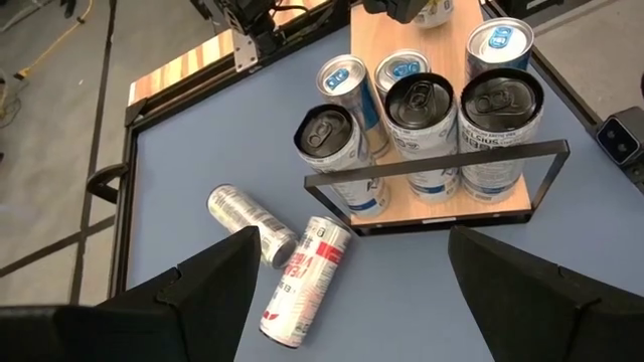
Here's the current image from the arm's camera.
The scene depth at the black rail is 254 millimetres.
In the photo, the black rail is found to the right of the gripper.
